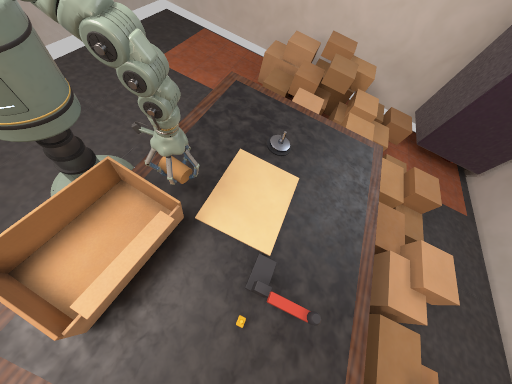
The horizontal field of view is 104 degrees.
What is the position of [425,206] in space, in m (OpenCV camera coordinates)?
(1.427, 0.122, 1.682)

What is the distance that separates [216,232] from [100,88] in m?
2.030

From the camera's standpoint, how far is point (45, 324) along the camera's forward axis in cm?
41.8

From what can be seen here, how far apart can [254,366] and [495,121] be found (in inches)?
111.56

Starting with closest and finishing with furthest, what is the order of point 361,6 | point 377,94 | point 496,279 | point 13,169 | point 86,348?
1. point 86,348
2. point 13,169
3. point 496,279
4. point 361,6
5. point 377,94

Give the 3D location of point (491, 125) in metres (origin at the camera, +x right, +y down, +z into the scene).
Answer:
(2.238, -0.632, 1.898)

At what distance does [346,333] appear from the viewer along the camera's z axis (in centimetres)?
65.1

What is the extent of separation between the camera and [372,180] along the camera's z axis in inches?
40.04

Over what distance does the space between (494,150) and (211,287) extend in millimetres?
3037

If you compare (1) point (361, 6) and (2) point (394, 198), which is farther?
(1) point (361, 6)

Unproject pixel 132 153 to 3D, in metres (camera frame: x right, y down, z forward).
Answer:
(-0.988, -0.308, 1.599)

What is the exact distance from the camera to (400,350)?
109.8 centimetres

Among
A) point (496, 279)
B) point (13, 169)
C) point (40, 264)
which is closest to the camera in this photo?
point (40, 264)

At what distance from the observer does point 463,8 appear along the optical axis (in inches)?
74.91

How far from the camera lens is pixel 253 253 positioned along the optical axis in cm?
70.4

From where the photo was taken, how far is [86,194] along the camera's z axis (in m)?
0.611

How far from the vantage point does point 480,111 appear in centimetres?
185.0

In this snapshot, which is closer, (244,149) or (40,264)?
(40,264)

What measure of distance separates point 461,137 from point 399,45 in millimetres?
1226

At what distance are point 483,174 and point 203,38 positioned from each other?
378.6cm

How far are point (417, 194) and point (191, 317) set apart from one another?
185.6 cm

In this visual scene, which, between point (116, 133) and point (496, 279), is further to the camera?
point (496, 279)

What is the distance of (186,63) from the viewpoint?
7.501 ft
